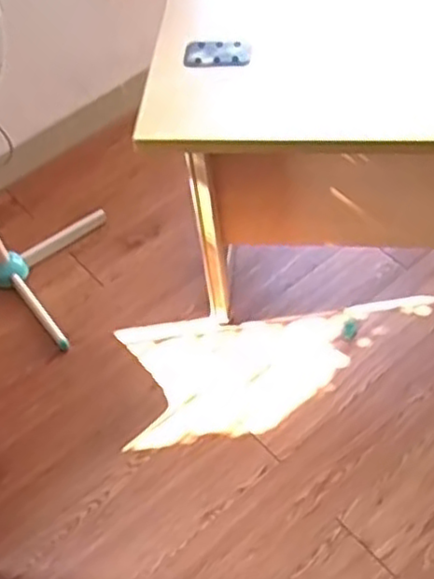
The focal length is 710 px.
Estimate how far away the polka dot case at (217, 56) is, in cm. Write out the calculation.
Edge pixels: (184, 55), (251, 53)
True size ≈ 10.8 cm
Size in the image = √((251 - 184)² + (55 - 53)²) = 67 px
Depth = focal length × true size / size in the image = 710 × 10.8 / 67 = 114.4 cm
